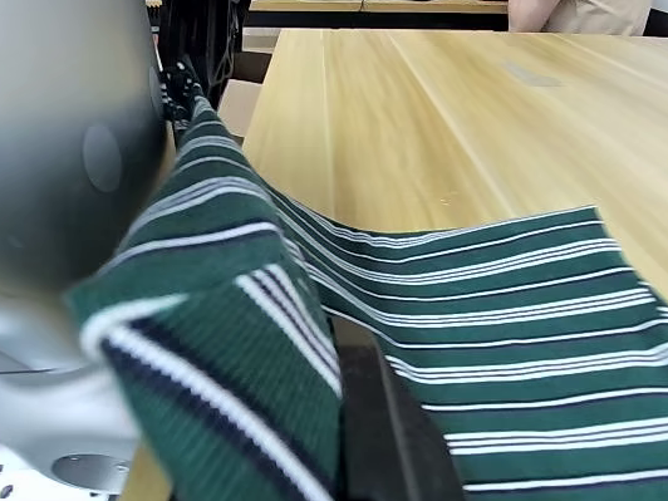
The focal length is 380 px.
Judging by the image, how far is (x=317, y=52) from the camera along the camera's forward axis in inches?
28.50

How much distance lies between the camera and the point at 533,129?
0.43m

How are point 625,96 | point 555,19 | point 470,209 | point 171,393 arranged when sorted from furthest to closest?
point 555,19
point 625,96
point 470,209
point 171,393

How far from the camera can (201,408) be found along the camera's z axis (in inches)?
2.30

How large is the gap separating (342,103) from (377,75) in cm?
13.6

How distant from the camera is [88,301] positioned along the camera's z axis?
61 millimetres

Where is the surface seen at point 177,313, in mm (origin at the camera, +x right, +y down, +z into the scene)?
(-26, 11, 63)

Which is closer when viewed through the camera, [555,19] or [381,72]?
[381,72]

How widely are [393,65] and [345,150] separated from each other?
12.85 inches

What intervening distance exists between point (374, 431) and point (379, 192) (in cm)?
27.8

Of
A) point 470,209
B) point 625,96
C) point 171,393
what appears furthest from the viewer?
point 625,96

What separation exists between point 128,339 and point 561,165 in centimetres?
40.1

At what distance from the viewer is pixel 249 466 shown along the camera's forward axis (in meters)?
0.06

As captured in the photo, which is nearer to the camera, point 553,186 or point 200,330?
point 200,330

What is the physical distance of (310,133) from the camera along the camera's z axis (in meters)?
0.43

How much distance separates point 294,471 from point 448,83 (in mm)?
602

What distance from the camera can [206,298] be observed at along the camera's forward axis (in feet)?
0.22

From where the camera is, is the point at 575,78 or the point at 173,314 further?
the point at 575,78

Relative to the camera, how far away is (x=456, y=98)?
521 mm

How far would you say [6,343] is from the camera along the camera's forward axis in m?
0.11

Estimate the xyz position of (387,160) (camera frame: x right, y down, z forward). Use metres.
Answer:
(0.051, -0.085, 0.378)

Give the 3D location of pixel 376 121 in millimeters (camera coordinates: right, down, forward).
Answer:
(47, -146, 456)

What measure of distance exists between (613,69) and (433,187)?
0.49 m
